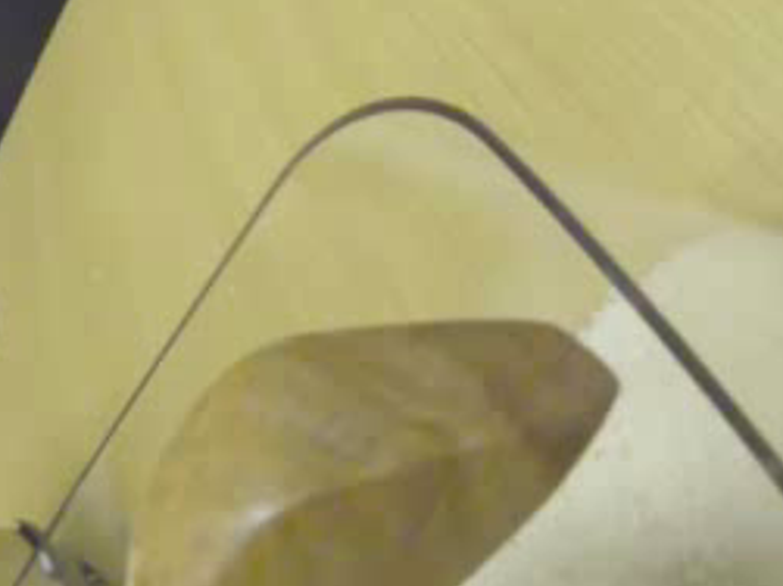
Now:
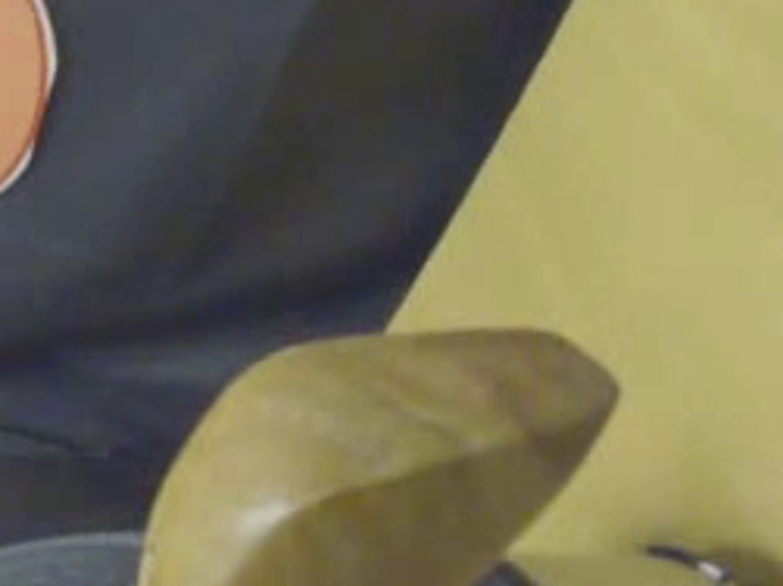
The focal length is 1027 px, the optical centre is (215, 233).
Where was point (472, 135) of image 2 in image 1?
[11, 59]
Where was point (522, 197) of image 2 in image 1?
[28, 129]
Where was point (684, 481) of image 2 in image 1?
[100, 445]
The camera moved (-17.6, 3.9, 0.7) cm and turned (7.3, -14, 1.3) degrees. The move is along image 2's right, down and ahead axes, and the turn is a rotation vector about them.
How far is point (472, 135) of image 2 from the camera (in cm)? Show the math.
Same point in image 1: (11, 59)
Lens distortion: too large to triangulate
Depth by eye ≈ 82.2 cm
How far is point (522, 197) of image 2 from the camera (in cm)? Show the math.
Same point in image 1: (28, 129)
Lens distortion: too large to triangulate
Depth by eye ≈ 71.5 cm
